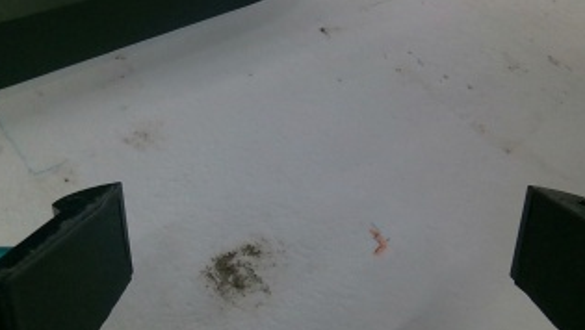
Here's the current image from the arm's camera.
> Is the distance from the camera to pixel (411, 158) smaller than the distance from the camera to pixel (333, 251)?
no
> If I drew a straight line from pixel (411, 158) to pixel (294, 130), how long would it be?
about 5.5 centimetres
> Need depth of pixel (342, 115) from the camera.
about 19.7 centimetres
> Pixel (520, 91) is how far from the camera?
about 23.3 centimetres
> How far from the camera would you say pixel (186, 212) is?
about 15.0 centimetres
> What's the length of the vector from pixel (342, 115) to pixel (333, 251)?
about 7.3 centimetres
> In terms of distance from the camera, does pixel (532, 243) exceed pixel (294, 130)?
no
